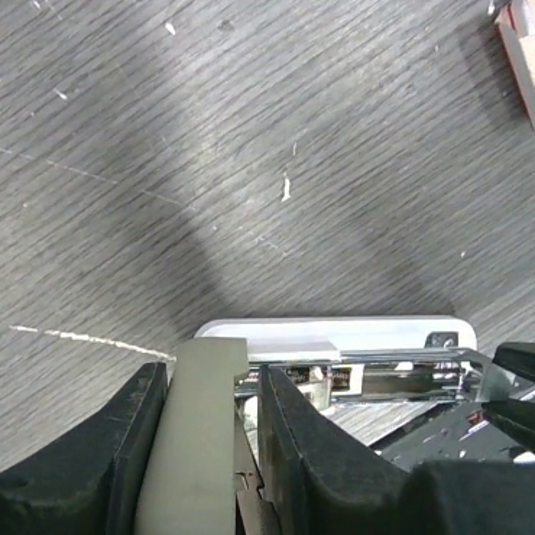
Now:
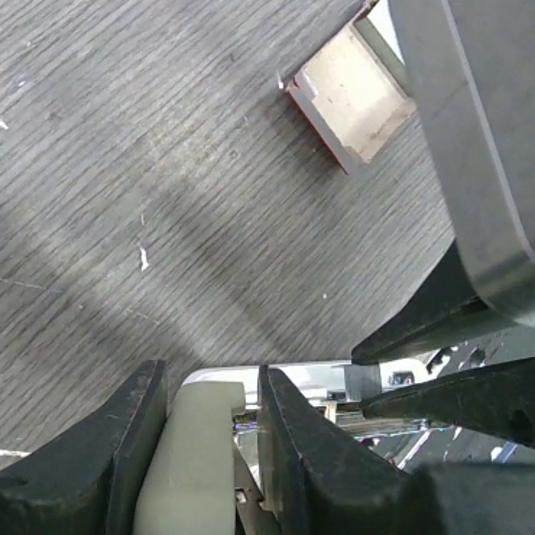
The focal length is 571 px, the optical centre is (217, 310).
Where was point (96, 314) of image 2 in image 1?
[228, 237]
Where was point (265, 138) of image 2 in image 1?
[452, 73]
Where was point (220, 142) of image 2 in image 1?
[399, 73]
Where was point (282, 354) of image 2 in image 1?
[400, 303]
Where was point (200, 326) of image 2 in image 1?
[326, 263]
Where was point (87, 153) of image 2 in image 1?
[252, 71]
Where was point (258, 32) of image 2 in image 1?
out of view
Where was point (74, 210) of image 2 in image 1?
[227, 130]
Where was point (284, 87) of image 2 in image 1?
[493, 13]
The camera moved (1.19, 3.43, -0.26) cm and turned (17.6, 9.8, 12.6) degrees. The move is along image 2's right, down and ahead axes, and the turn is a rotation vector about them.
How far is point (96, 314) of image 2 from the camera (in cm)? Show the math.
In image 1: (228, 237)
Lens distortion: small
With the camera's turn undone = (228, 237) rotated by (-17.6, -9.8, -12.6) degrees = (132, 423)
Parallax in y = 423 - 314 = 109 px
Pixels from centre = 423 - 310 = 113 px
Depth = (focal length * move down - pixels from centre * move ahead) / parallax = (571 * 3.43 - 113 * (-0.26)) / 109 = (1958.53 - (-29.38)) / 109 = 1987.91 / 109 = 18.2 cm
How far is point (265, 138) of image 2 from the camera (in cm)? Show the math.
In image 1: (452, 73)
Lens distortion: small
With the camera's turn undone = (452, 73) rotated by (-17.6, -9.8, -12.6) degrees = (299, 237)
Parallax in y = 237 - 138 = 99 px
Pixels from centre = 237 - 310 = -73 px
Depth = (focal length * move down - pixels from centre * move ahead) / parallax = (571 * 3.43 - (-73) * (-0.26)) / 99 = (1958.53 - 18.98) / 99 = 1939.55 / 99 = 19.6 cm
